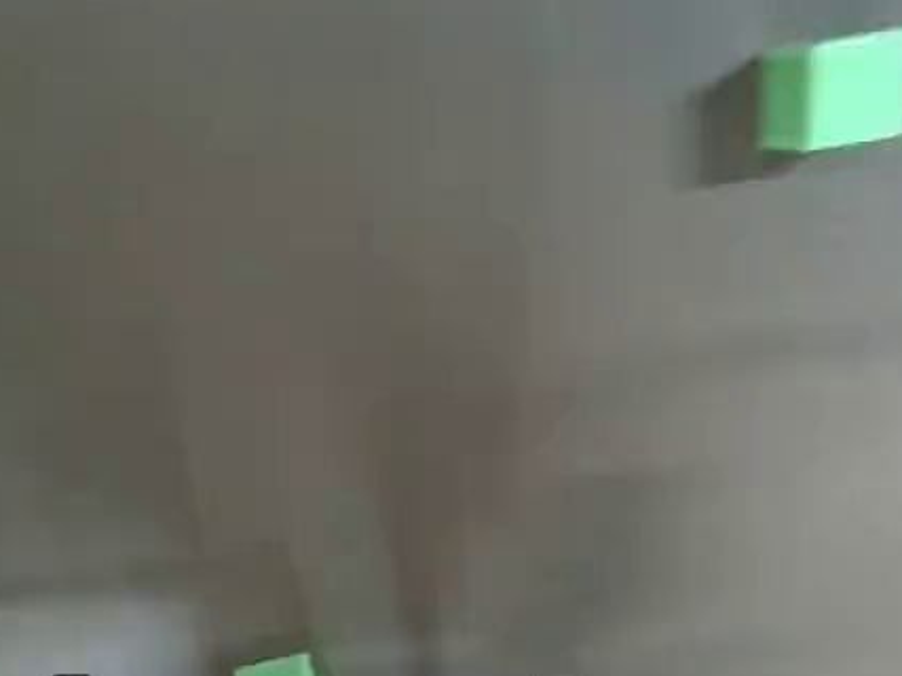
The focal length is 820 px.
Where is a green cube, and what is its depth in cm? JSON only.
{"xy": [835, 89], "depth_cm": 16.4}
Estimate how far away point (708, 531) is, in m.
0.213
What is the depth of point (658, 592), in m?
0.218
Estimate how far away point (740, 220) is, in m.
0.185
